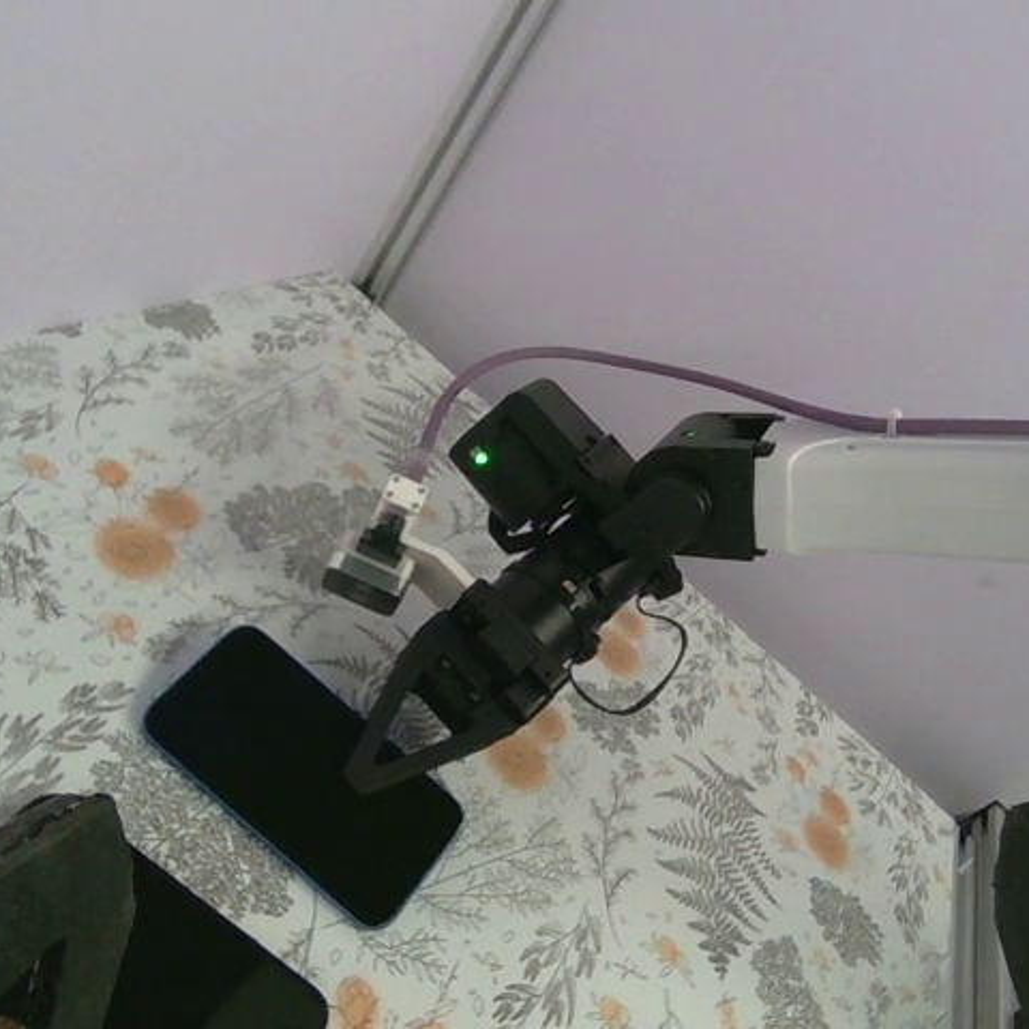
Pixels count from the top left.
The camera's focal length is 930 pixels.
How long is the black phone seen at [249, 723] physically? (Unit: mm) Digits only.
149
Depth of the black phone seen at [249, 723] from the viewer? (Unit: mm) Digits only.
443
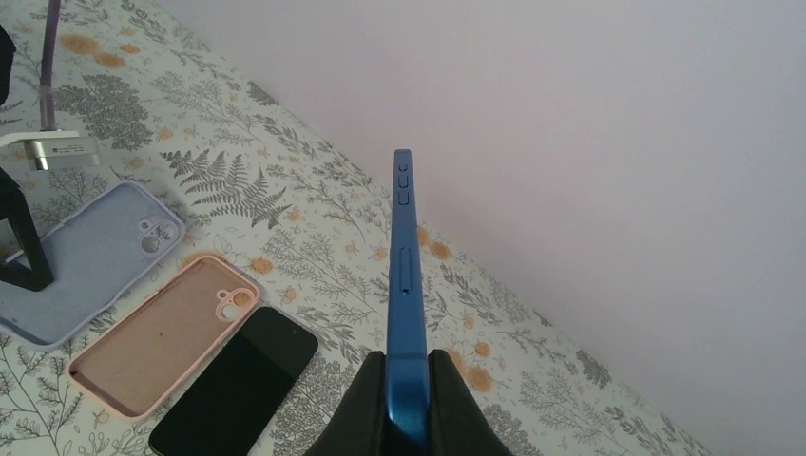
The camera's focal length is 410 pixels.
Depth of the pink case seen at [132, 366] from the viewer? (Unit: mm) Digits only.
333
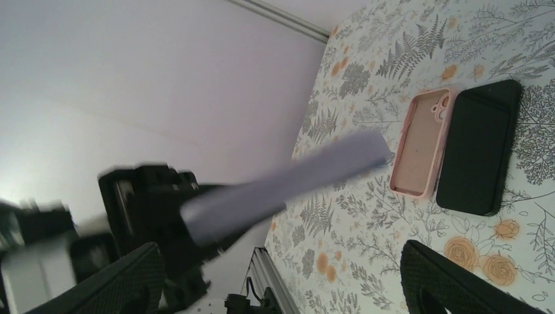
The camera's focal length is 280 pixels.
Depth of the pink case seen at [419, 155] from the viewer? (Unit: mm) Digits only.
390
